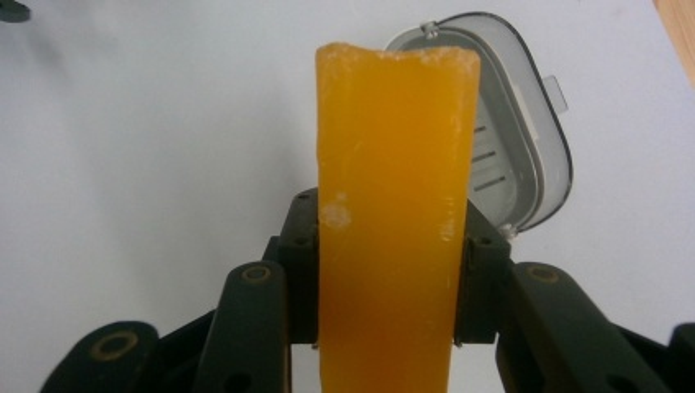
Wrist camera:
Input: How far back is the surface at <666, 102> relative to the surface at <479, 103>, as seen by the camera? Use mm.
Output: 42mm
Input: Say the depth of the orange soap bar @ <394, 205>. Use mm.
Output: 72mm
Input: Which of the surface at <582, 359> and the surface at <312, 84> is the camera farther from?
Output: The surface at <312, 84>
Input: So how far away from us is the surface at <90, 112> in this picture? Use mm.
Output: 223mm
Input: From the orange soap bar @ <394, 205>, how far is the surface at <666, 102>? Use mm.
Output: 298mm
